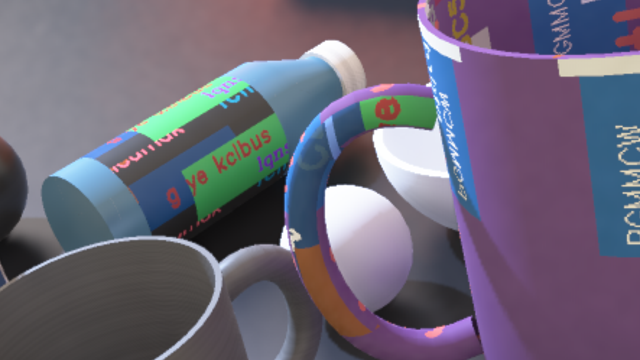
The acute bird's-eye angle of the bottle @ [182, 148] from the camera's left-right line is 46°.
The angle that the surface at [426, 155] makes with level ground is 56°.
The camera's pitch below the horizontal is 26°.
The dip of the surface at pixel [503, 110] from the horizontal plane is 90°.
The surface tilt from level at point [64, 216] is 90°.
